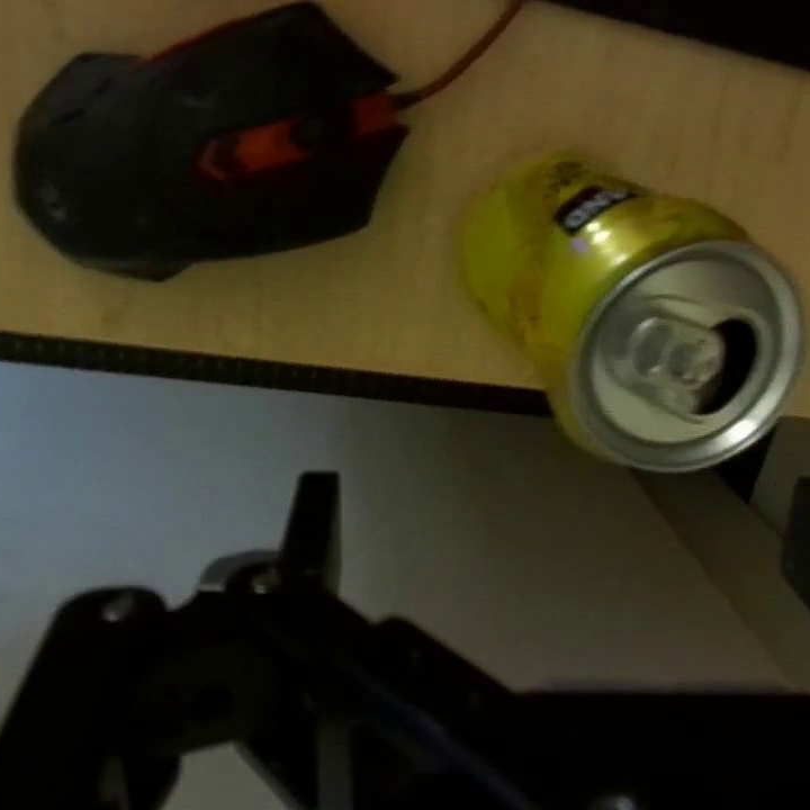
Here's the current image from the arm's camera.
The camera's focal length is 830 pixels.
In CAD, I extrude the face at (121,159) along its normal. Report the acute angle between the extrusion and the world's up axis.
15 deg
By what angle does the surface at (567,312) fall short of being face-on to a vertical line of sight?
82 deg
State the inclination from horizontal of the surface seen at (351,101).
26 deg
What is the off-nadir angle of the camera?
25 deg
